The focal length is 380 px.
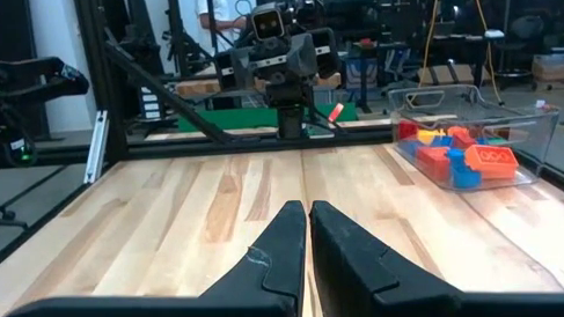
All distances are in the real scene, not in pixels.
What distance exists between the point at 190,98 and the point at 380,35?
10.716 ft

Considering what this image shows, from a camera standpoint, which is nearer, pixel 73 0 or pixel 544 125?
pixel 544 125

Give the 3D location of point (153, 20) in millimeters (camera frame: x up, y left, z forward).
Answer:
(1601, 1487, 4312)

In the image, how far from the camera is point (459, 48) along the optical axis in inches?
176.92

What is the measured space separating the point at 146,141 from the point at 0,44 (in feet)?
14.494

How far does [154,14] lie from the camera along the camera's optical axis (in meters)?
4.294

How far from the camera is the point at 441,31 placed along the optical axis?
174.04 inches

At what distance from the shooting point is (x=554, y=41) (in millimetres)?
4604

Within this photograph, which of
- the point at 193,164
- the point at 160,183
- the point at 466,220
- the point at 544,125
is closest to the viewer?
the point at 466,220

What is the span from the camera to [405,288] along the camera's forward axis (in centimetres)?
6.1

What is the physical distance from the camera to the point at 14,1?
12.992 ft

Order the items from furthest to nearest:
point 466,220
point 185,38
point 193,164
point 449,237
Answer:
point 185,38
point 193,164
point 466,220
point 449,237

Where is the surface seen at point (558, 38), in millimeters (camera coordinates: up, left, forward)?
(1467, -3389, 4588)

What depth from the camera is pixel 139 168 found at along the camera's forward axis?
28.81 inches

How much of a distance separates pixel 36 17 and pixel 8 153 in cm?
424.6

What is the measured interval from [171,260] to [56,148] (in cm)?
56.9

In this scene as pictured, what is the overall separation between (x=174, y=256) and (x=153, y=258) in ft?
0.079

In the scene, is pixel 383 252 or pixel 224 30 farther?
pixel 224 30

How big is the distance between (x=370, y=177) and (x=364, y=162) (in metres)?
0.074

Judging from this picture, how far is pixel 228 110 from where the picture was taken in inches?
70.02

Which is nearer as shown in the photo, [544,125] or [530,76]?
[544,125]

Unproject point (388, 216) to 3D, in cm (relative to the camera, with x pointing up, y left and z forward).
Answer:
(-7.6, -13.8, 49.0)

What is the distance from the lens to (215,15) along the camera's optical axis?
107.65 inches
